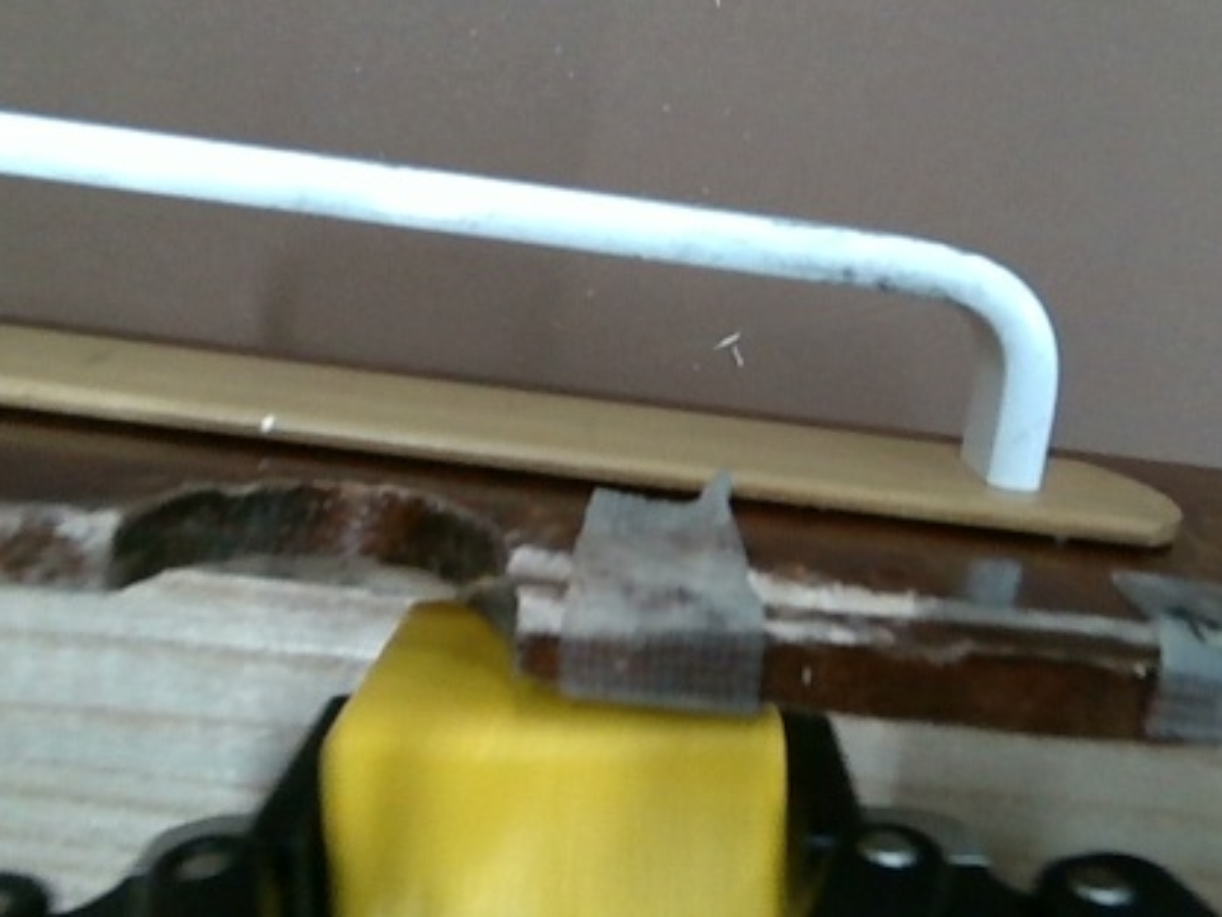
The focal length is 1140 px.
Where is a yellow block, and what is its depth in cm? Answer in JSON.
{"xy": [547, 862], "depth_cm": 11.8}
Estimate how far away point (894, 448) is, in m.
0.154
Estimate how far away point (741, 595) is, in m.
0.109
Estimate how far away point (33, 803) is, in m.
0.180
